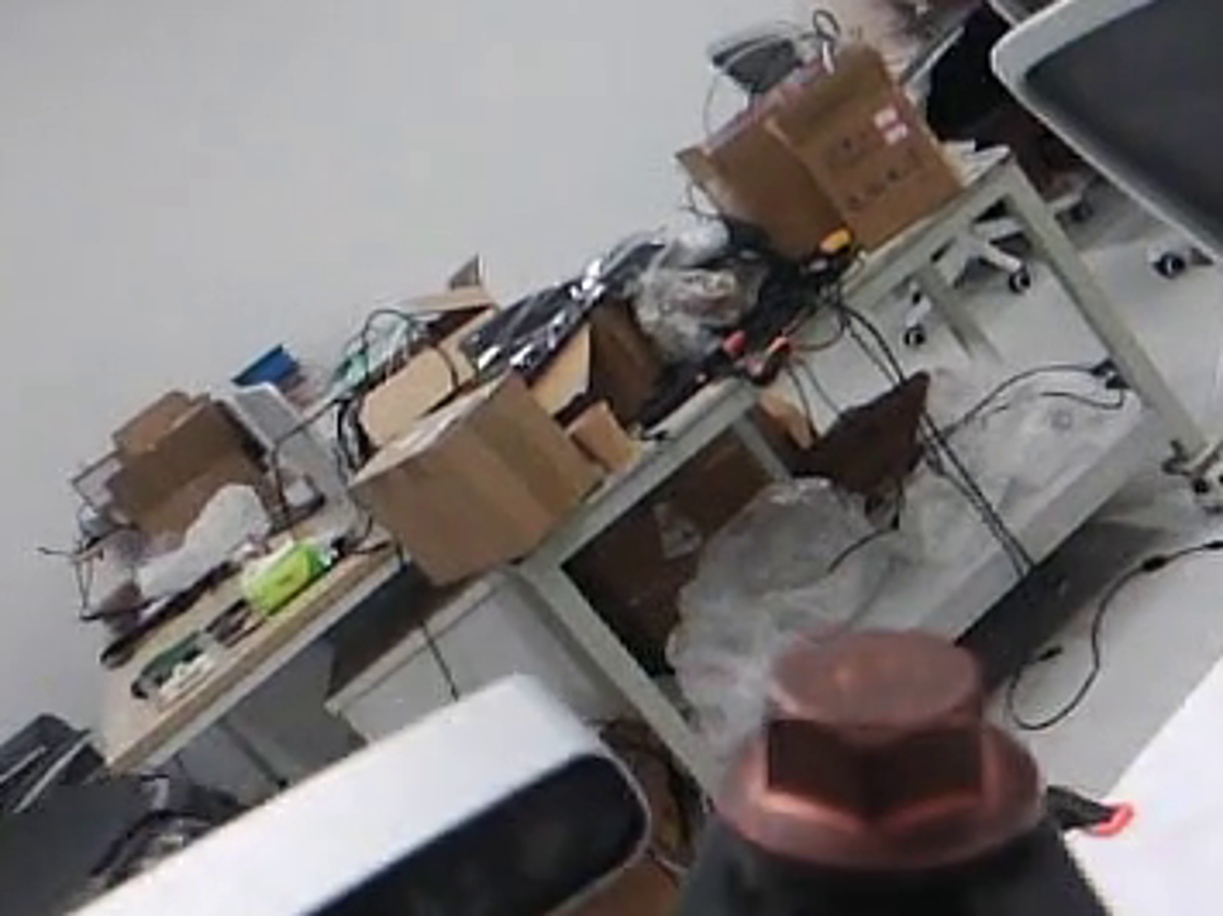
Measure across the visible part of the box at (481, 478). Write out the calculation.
True size ≈ 26.0 cm
Opposite edges: (403, 546), (552, 418)
Apparent size = √((552 - 403)² + (546 - 418)²) = 196 px
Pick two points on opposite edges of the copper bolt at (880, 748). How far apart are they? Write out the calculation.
True size ≈ 1.4 cm
Opposite edges: (880, 635), (880, 869)
Apparent size = 869 - 635 = 234 px
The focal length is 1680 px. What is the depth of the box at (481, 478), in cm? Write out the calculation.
Depth = focal length × true size / apparent size = 1680 × 26.0 / 196 = 222.9 cm
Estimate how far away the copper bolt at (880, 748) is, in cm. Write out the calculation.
Depth = focal length × true size / apparent size = 1680 × 1.4 / 234 = 10.1 cm
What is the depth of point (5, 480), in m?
3.183
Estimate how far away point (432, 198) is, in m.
3.397
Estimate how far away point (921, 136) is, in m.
2.315
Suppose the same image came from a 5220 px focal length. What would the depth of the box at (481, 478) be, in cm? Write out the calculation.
Depth = focal length × true size / apparent size = 5220 × 26.0 / 196 = 692.4 cm
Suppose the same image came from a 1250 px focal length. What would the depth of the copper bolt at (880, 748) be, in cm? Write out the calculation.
Depth = focal length × true size / apparent size = 1250 × 1.4 / 234 = 7.5 cm
